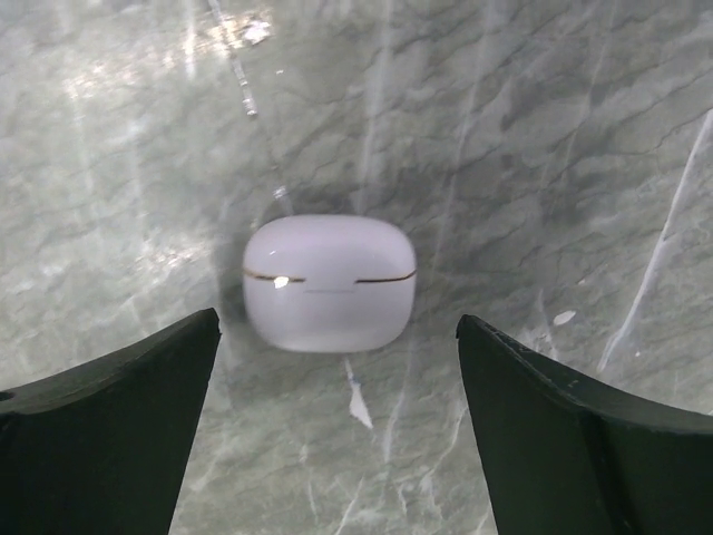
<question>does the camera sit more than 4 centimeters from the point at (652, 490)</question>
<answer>yes</answer>
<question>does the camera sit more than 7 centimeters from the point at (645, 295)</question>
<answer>yes</answer>
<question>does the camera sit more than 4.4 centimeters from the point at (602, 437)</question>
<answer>yes</answer>
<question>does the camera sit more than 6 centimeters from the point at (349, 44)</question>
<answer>yes</answer>
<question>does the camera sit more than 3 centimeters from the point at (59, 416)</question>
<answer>yes</answer>
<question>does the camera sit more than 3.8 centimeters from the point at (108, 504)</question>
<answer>yes</answer>
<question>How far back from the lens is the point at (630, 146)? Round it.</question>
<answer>The camera is 14 centimeters from the point at (630, 146).</answer>
